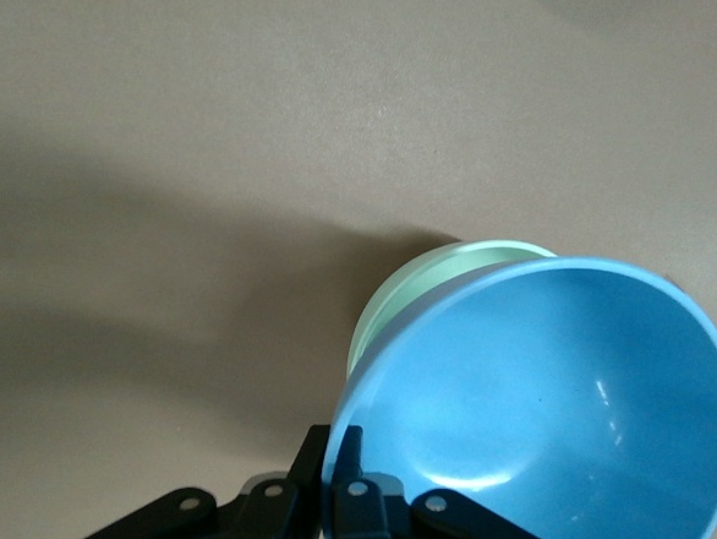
> Who's farther from the camera here, the spot at pixel (x=613, y=224) or the sky-blue bowl at pixel (x=554, y=402)?
(1) the sky-blue bowl at pixel (x=554, y=402)
(2) the spot at pixel (x=613, y=224)
(2) the spot at pixel (x=613, y=224)
> At what distance from the camera does the spot at pixel (x=524, y=128) appear?
(1) 943mm
(2) 493mm
(3) 258mm
(3) 258mm
> How far does the sky-blue bowl at pixel (x=554, y=402) sit from the spot at pixel (x=142, y=21)?
(1) 385mm
(2) 226mm
(2) 226mm
> Report the depth value at the spot at pixel (x=142, y=21).
(1) 300mm
(2) 199mm
(3) 87mm
(4) 132mm
(2) 199mm
> Give me the direct distance from the spot at pixel (x=401, y=23) to the spot at pixel (x=524, y=128).
(1) 86mm
(2) 169mm
(1) 86mm
> Find the depth of the spot at pixel (x=206, y=457).
(1) 502mm
(2) 258mm
(2) 258mm
> Checking: how far is the spot at pixel (x=230, y=384) from my camera right now?
(1) 251mm
(2) 769mm
(3) 439mm
(4) 1346mm
(1) 251mm
> Let me know the depth of the spot at pixel (x=401, y=23).
(1) 227mm
(2) 151mm
(1) 227mm
